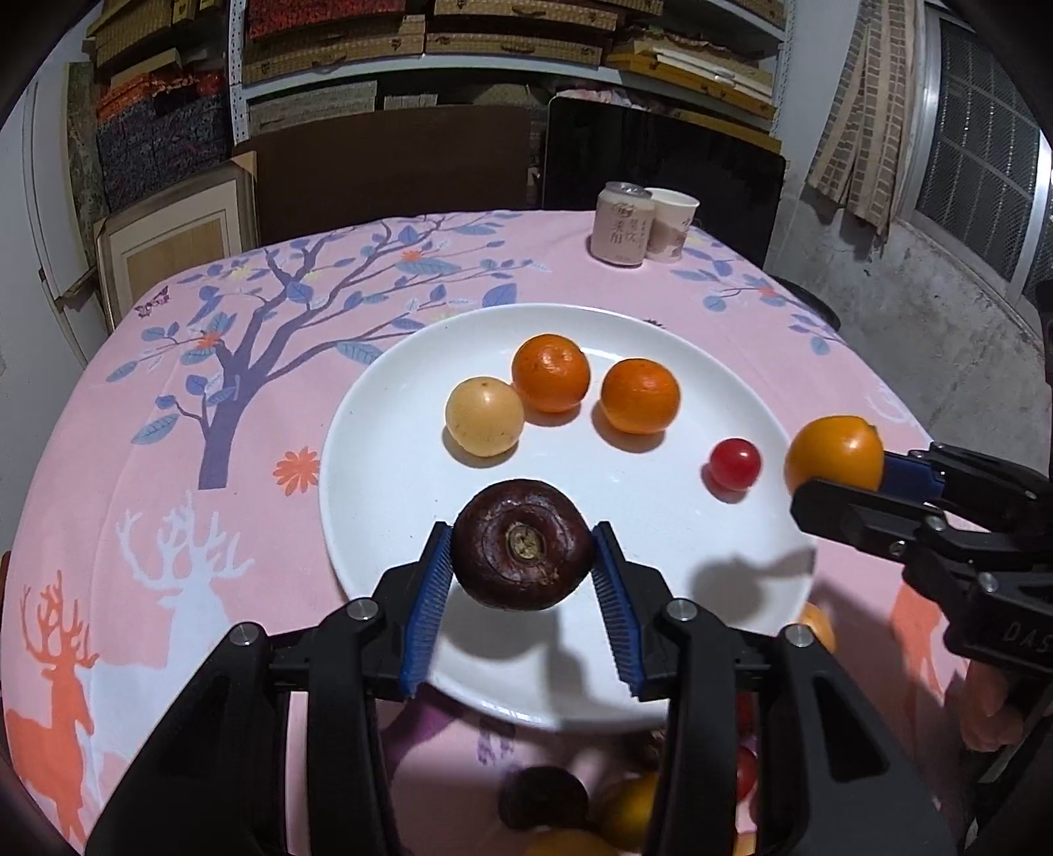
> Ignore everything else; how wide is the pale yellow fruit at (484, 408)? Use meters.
Best guess: 0.040 m.
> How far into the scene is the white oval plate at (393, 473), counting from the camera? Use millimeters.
Close to 194 mm.
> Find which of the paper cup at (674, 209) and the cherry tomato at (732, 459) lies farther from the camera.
The paper cup is the more distant one.
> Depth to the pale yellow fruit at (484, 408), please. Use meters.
Maybe 0.195 m.
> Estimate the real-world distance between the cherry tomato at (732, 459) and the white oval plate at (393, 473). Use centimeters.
Straight line: 17.8 cm.
